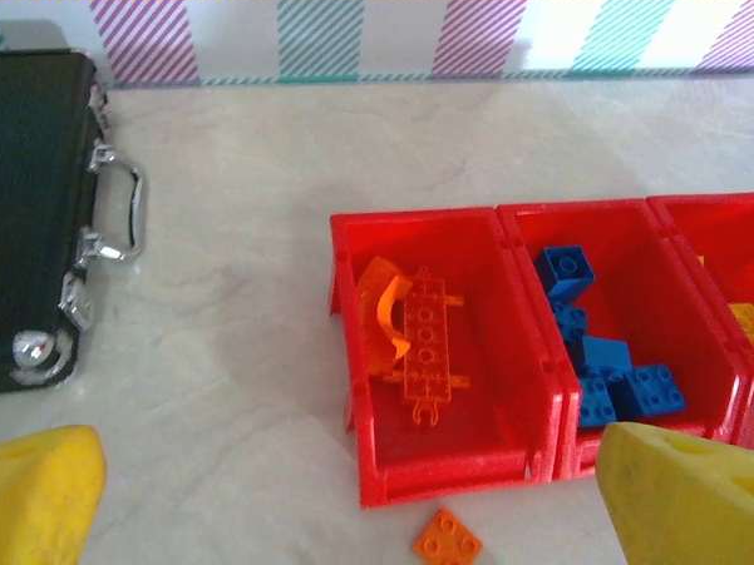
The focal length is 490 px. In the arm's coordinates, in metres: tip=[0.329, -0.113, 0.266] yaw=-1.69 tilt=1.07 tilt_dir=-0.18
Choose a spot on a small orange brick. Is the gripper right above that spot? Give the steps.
Small orange brick: pixel (446, 543)
Going straight down, the gripper lands at: (306, 560)
Error right in the picture ~ 0.085 m
Error up in the picture ~ 0.008 m
Picture right, in the arm's axes = (cos(yaw), sin(yaw)) = (cos(-1.69), sin(-1.69)) = (-0.119, -0.993)
Picture up, in the arm's axes = (-sin(yaw), cos(yaw)) = (0.993, -0.119)
Move = error right * picture right + error up * picture up = 0.085 * (-0.119, -0.993) + 0.008 * (0.993, -0.119) = (-0.002, -0.085) m
Goal = tip + move = (0.329, -0.113) + (-0.002, -0.085) = (0.327, -0.198) m
Length of the move = sqrt((-0.002)**2 + (-0.085)**2) = 0.085 m
Lined up (within 0.02 m)? 0.085 >= 0.02, so no
